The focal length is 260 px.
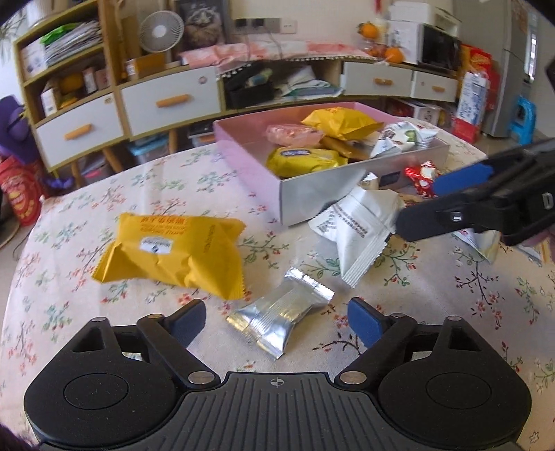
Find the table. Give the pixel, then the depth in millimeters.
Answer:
(69, 302), 170 millimeters

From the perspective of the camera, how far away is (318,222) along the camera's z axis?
21.8cm

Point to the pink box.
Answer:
[243, 163]

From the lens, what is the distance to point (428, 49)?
95.7 cm

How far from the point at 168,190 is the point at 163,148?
31.84 inches

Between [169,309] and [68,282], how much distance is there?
124 millimetres

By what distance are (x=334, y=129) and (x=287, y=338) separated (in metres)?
0.270

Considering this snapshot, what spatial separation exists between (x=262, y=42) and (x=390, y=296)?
108.8 centimetres

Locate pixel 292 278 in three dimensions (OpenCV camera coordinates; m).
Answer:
(0.010, 0.026, 0.176)

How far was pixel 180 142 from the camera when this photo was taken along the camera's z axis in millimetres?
995

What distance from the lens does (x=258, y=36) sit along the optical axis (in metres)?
0.944

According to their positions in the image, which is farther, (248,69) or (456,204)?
(248,69)

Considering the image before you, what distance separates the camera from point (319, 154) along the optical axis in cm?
26.5

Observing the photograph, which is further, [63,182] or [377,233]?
[63,182]

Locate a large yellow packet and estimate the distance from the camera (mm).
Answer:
(170,253), 160 mm

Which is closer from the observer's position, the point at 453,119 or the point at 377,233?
the point at 377,233

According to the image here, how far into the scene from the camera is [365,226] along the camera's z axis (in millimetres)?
168

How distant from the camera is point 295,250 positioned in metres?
0.208

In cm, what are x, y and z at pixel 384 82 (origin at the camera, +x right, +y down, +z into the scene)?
(51.8, -77.2, 102.3)

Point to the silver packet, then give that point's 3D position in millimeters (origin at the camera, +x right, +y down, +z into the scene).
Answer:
(281,321), at (2, 47, 146)

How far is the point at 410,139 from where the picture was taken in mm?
252
